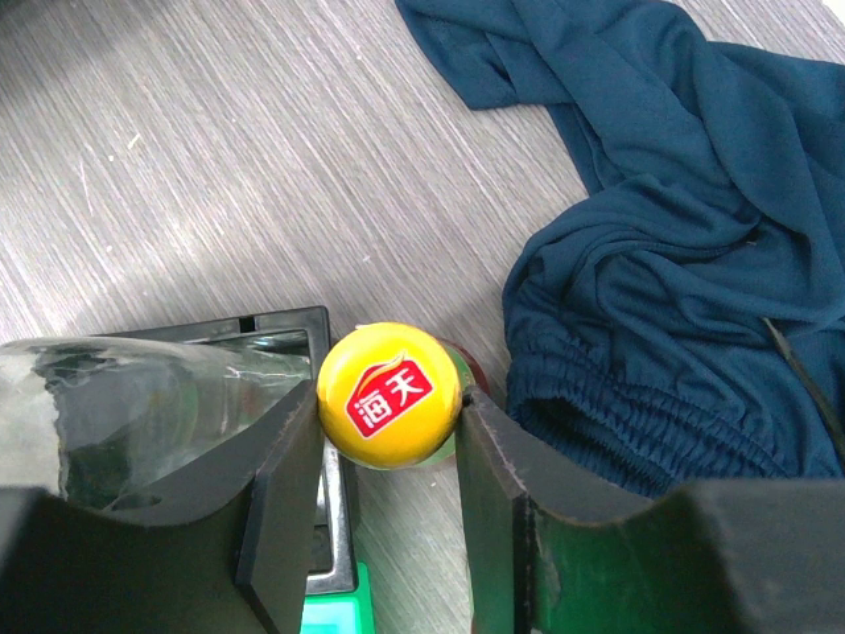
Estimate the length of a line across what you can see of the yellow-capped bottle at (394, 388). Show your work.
Real size ~ 3.3 cm
Edge pixels: (363, 464), (419, 329)
Apparent size = sqrt((419 - 363)**2 + (464 - 329)**2) = 146 px
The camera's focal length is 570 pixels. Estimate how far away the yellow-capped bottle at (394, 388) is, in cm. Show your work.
Distance from the camera = focal length * real size / apparent size = 570 * 3.3 / 146 = 12.9 cm
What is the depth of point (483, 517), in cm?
8.7
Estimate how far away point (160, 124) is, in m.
0.34
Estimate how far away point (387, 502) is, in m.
0.31
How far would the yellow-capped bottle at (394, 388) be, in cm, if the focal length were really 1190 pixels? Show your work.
Distance from the camera = focal length * real size / apparent size = 1190 * 3.3 / 146 = 26.9 cm
